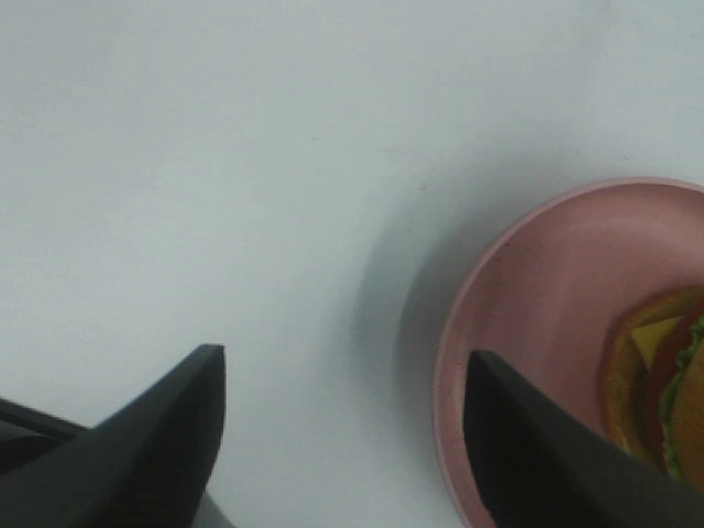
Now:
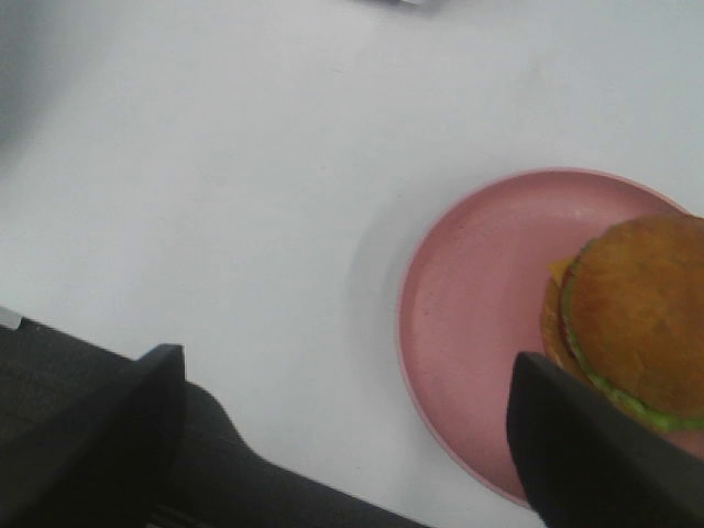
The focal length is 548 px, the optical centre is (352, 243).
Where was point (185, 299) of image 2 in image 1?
[108, 354]
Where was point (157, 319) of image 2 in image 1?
[68, 385]
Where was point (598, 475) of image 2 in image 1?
on the gripper
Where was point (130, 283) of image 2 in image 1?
[17, 330]
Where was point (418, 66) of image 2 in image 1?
out of view
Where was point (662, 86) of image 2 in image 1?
out of view
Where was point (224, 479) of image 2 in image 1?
out of view
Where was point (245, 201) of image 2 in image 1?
[188, 200]
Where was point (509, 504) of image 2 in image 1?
out of view
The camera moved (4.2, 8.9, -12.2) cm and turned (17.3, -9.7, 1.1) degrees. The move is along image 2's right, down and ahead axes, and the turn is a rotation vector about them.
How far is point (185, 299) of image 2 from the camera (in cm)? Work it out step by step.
In image 1: (108, 354)
Lens distortion: small
Without the rotation = (108, 354) rotated by (-17.3, 9.7, -1.1) degrees = (196, 535)
Disparity in y = 535 - 299 = 236 px
Pixels from centre = 535 - 243 = 292 px
Depth = (focal length · move down - pixels from centre · move ahead) / disparity = (548 · 8.9 - 292 · (-12.2)) / 236 = (4877.2 - (-3562.4)) / 236 = 8439.6 / 236 = 35.8 cm
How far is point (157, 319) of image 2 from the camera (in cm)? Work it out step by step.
In image 1: (68, 385)
Lens distortion: small
Without the rotation = (68, 385) rotated by (-17.3, 9.7, -1.1) degrees = (153, 569)
Disparity in y = 569 - 319 = 250 px
Pixels from centre = 569 - 243 = 326 px
Depth = (focal length · move down - pixels from centre · move ahead) / disparity = (548 · 8.9 - 326 · (-12.2)) / 250 = (4877.2 - (-3977.2)) / 250 = 8854.4 / 250 = 35.4 cm
